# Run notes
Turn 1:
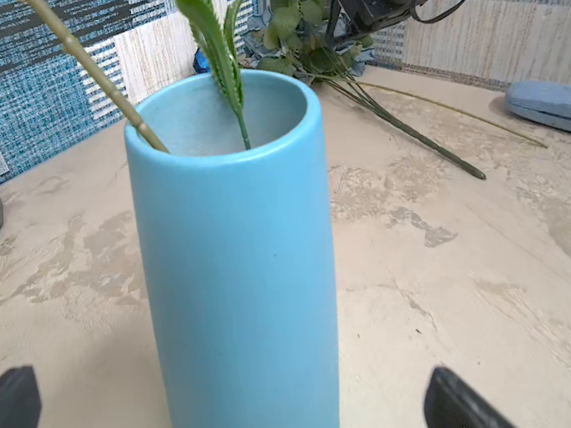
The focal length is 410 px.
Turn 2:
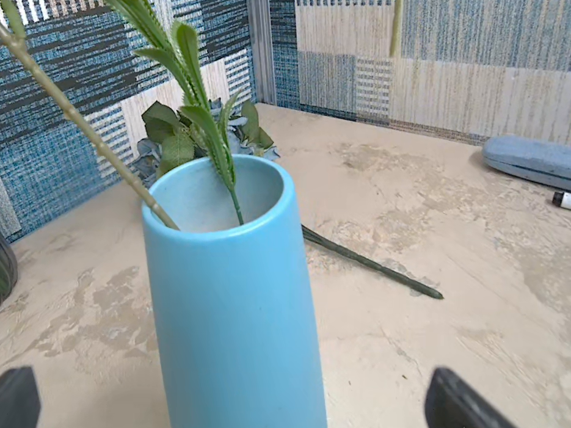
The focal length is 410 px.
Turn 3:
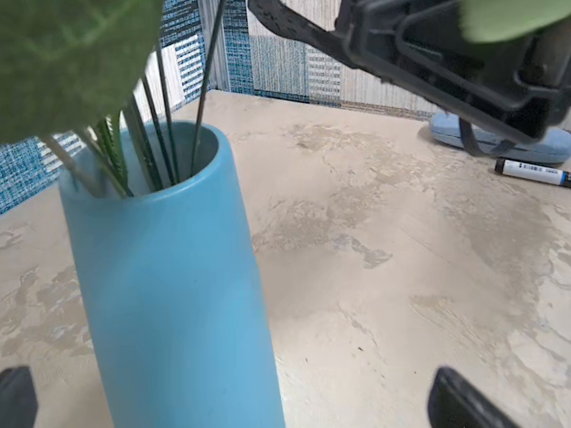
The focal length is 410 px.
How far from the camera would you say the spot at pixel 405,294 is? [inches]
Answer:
about 15.7 inches
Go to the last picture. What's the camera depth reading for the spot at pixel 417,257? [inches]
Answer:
about 17.1 inches
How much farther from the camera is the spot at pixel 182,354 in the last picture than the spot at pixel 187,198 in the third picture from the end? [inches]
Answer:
1.8 inches
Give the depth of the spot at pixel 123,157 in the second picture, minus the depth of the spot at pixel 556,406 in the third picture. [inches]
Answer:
14.0 inches
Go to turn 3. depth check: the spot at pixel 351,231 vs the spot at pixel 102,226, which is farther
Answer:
the spot at pixel 351,231
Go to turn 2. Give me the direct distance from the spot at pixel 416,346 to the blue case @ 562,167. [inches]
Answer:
about 12.5 inches
